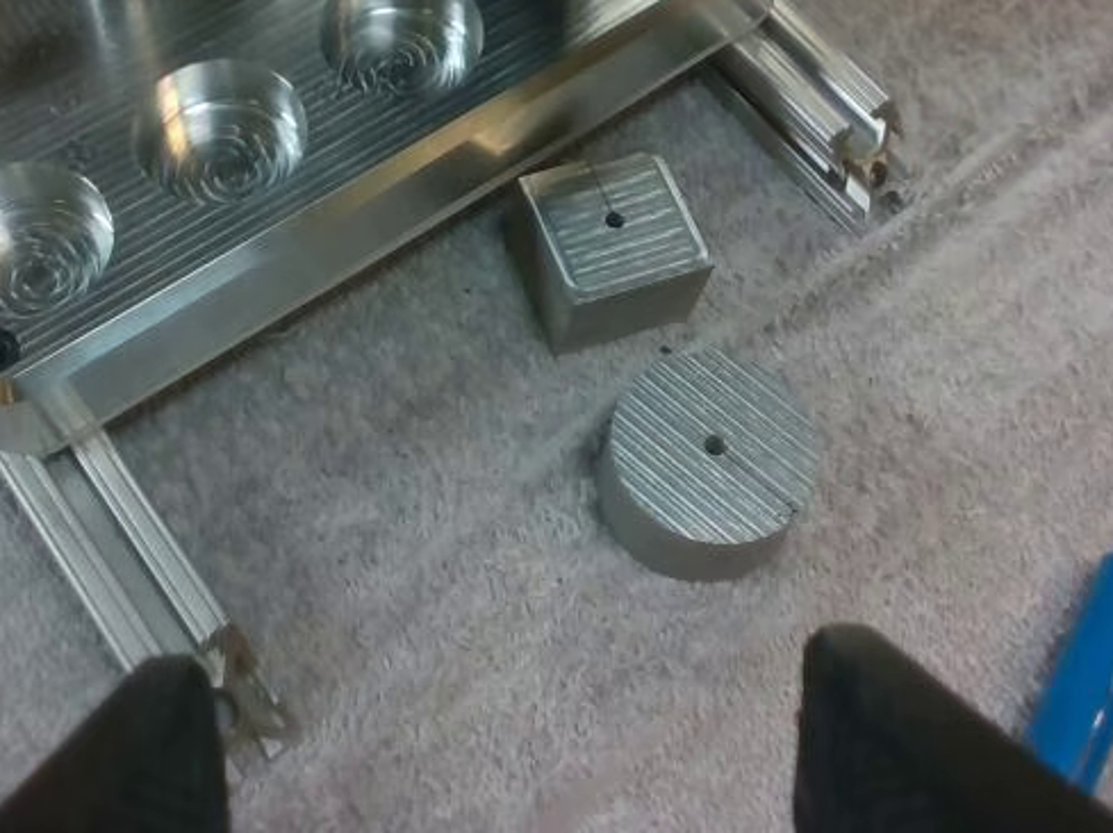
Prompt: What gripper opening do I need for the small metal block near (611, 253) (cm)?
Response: 4.5 cm

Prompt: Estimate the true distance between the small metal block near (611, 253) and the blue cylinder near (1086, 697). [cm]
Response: 14.9 cm

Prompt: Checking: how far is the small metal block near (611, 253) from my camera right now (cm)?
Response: 34.7 cm

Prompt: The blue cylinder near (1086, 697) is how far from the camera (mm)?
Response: 315 mm

